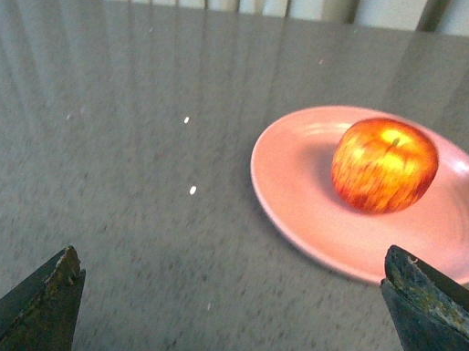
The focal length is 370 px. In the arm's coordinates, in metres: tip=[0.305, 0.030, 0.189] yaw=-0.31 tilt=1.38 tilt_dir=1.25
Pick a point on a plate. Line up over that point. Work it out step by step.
Plate: pixel (442, 229)
Where the gripper would land: below the image
Offset right in the image ≈ 0.188 m
Offset up in the image ≈ 0.120 m
Image right, in the arm's axes = (cos(yaw), sin(yaw)) = (cos(-0.31), sin(-0.31)) = (0.952, -0.305)
Image up, in the arm's axes = (-sin(yaw), cos(yaw)) = (0.305, 0.952)
Move = offset right × image right + offset up × image up = 0.188 × (0.952, -0.305) + 0.120 × (0.305, 0.952) = (0.216, 0.057) m
Goal = tip + move = (0.305, 0.030) + (0.216, 0.057) = (0.521, 0.087) m
Length of the move = √(0.216² + 0.057²) = 0.223 m
Lined up already (within 0.02 m)? 0.223 ≥ 0.02, so no
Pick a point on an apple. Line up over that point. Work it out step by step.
Apple: pixel (385, 165)
Where the gripper would land: below the image
Offset right in the image ≈ 0.126 m
Offset up in the image ≈ 0.129 m
Image right, in the arm's axes = (cos(yaw), sin(yaw)) = (cos(-0.31), sin(-0.31)) = (0.952, -0.305)
Image up, in the arm's axes = (-sin(yaw), cos(yaw)) = (0.305, 0.952)
Move = offset right × image right + offset up × image up = 0.126 × (0.952, -0.305) + 0.129 × (0.305, 0.952) = (0.159, 0.084) m
Goal = tip + move = (0.305, 0.030) + (0.159, 0.084) = (0.464, 0.114) m
Length of the move = √(0.159² + 0.084²) = 0.180 m
Lined up already (within 0.02 m)? 0.180 ≥ 0.02, so no
